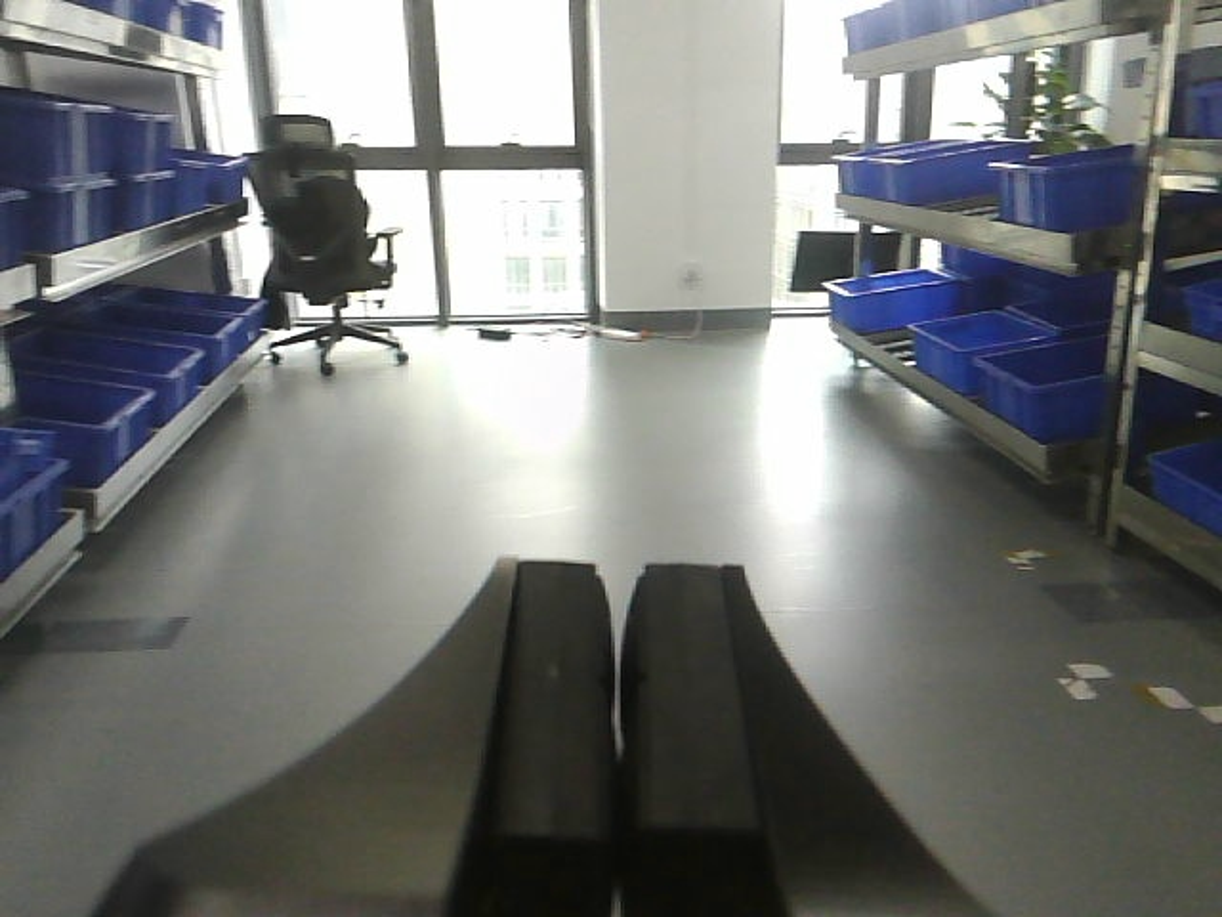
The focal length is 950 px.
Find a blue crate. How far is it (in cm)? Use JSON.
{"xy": [951, 342], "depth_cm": 301.3}
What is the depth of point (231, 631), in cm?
193.0
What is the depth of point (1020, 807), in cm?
143.4
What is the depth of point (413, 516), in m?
2.496
